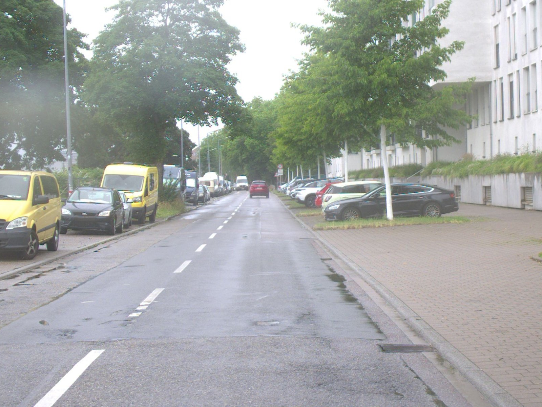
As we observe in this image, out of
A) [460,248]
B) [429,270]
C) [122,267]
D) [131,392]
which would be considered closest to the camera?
[131,392]

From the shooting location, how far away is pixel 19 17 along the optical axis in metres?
73.6

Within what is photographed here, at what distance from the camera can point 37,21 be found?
74816mm

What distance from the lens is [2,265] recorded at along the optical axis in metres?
21.1

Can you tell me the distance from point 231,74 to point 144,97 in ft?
19.9

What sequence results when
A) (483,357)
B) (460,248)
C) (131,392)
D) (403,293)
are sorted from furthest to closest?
(460,248)
(403,293)
(483,357)
(131,392)

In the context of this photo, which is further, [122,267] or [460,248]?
[460,248]

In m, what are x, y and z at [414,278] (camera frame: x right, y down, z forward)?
(2.06, 1.06, 16.66)

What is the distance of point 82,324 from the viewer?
12.0 m

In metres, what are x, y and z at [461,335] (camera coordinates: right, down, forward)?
(1.79, 1.23, 10.91)

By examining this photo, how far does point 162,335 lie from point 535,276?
692cm

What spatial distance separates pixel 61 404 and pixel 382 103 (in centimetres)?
3003

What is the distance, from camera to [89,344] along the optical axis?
10.3 meters

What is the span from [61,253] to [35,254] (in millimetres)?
707

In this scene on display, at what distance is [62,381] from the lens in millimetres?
8450

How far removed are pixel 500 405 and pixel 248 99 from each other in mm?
57127

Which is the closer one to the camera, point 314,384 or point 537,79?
point 314,384

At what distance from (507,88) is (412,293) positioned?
5033 cm

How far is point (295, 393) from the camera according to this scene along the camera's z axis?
805cm

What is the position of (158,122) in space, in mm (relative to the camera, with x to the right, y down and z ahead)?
(-6286, -4462, 64577)

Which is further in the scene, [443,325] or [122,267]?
[122,267]

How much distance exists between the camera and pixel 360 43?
36.8 m

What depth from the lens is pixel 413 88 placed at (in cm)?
3720
